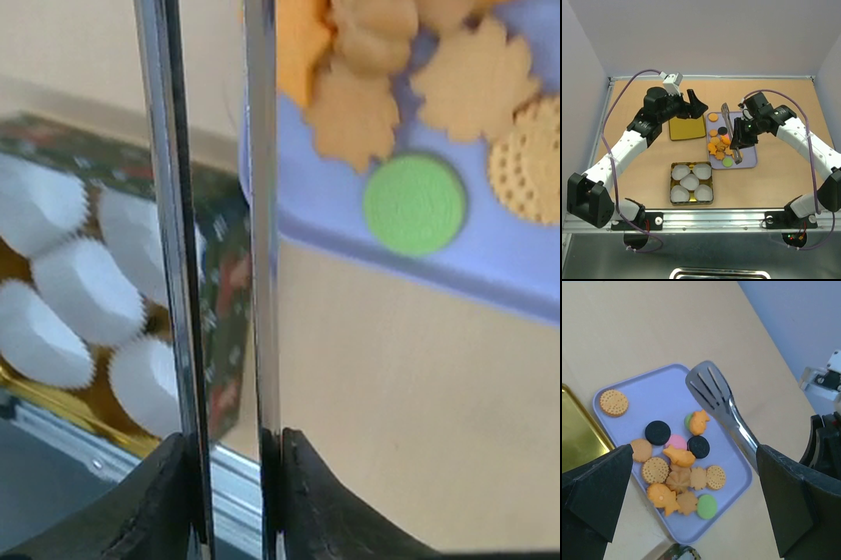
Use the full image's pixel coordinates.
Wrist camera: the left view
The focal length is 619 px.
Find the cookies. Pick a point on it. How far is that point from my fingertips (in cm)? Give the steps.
Where the fingertips would meet: at (236, 444), depth ≈ 14.9 cm
Cookies: at (467, 80), depth ≈ 21.7 cm
Forward = object depth - fingertip depth = 21.7 - 14.9 = 6.8 cm
Right of the fingertips ≈ 7.9 cm
Down from the fingertips ≈ -12.0 cm
Distance = √(forward² + right² + down²) = √(6.8² + 7.9² + (-12.0)²) = 15.9 cm
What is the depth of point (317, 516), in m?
0.091
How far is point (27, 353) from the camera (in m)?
0.413
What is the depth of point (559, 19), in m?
0.205
